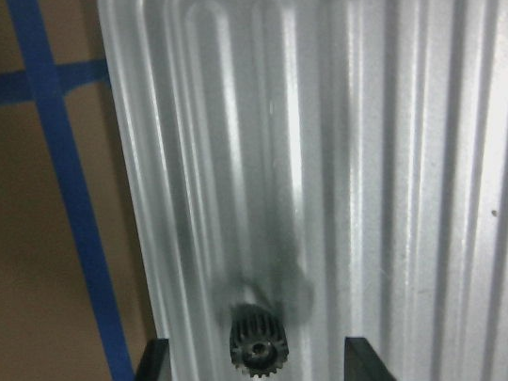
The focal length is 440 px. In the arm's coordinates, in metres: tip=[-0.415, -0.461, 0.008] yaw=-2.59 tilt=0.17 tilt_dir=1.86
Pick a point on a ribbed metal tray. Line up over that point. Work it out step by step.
Ribbed metal tray: at (411, 165)
Going straight down, the gripper lands at: (255, 355)
Error right in the image ≈ 0.052 m
Error up in the image ≈ 0.070 m
Image right, in the arm's axes = (cos(yaw), sin(yaw)) = (cos(-2.59), sin(-2.59)) = (-0.852, -0.524)
Image up, in the arm's axes = (-sin(yaw), cos(yaw)) = (0.524, -0.852)
Move = error right × image right + error up × image up = 0.052 × (-0.852, -0.524) + 0.070 × (0.524, -0.852) = (-0.008, -0.087) m
New position = tip + move = (-0.415, -0.461) + (-0.008, -0.087) = (-0.423, -0.548) m
Distance to move = √((-0.008)² + (-0.087)²) = 0.087 m
Lined up already (within 0.02 m)? 0.087 ≥ 0.02, so no
